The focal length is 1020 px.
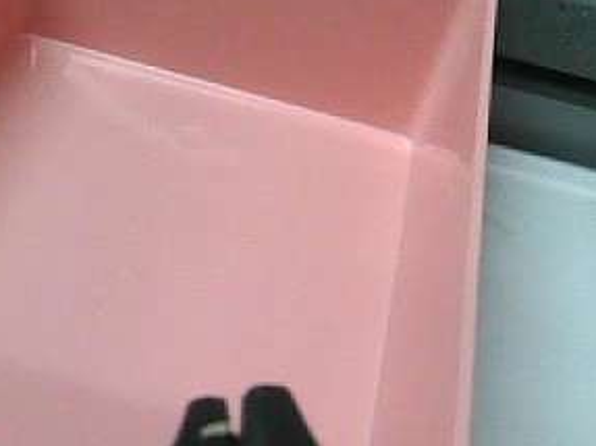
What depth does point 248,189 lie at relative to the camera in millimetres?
483

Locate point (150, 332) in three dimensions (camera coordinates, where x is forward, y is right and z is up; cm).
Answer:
(40.7, -5.9, -4.4)

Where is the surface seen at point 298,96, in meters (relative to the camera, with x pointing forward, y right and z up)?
(0.538, 0.000, 0.067)

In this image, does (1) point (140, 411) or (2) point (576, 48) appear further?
(2) point (576, 48)

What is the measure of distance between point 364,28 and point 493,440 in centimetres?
21.0

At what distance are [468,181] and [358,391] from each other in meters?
0.095

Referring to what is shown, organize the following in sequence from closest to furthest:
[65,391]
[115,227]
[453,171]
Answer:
1. [65,391]
2. [453,171]
3. [115,227]

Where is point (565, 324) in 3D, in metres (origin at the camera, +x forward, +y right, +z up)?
(0.468, 0.119, -0.045)

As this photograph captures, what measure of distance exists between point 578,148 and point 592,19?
84 mm

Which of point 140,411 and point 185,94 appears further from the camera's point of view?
point 185,94

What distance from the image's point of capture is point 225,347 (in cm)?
41.0

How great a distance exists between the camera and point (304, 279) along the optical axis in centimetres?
44.9

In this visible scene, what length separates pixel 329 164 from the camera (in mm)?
511

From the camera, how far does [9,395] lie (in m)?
0.371

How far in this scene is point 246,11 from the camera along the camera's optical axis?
0.510 meters

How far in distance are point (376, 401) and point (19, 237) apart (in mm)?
163

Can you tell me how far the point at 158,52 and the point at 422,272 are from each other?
0.209 metres

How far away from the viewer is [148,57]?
53.8 centimetres

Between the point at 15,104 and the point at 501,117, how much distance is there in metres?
0.255

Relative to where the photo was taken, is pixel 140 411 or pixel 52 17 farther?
pixel 52 17

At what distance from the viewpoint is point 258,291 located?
436mm

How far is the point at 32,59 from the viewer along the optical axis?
522 millimetres

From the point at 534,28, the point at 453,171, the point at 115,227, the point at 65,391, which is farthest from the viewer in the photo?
the point at 534,28
